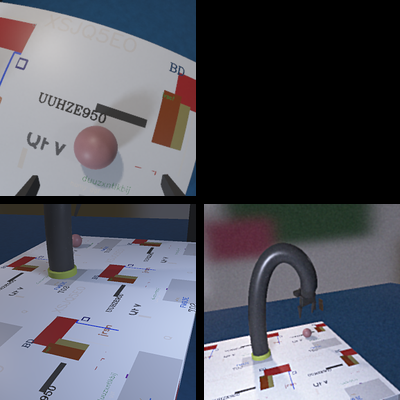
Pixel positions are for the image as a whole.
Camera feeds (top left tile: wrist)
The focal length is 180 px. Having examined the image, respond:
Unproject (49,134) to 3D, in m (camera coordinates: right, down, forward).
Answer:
(-0.063, 0.047, 0.228)

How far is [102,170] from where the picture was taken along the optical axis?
22.4 cm

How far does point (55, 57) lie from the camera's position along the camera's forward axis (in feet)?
0.824

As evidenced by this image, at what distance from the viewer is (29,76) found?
242mm

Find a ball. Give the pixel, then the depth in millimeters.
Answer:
(95, 147), 180 millimeters

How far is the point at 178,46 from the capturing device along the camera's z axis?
1285 millimetres

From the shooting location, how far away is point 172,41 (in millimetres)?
1288

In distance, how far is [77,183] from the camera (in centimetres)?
21.8

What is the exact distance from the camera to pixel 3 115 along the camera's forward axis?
0.748 ft

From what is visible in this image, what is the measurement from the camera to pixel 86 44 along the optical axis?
10.21 inches
